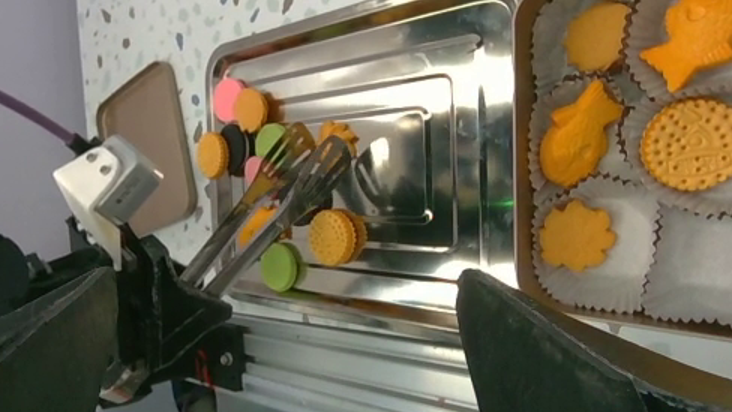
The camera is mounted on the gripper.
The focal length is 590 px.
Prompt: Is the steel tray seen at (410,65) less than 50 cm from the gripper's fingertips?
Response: Yes

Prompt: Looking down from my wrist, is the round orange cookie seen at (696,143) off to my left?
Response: No

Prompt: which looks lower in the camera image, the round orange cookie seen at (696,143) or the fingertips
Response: The fingertips

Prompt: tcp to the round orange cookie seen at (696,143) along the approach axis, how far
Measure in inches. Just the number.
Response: 5.4

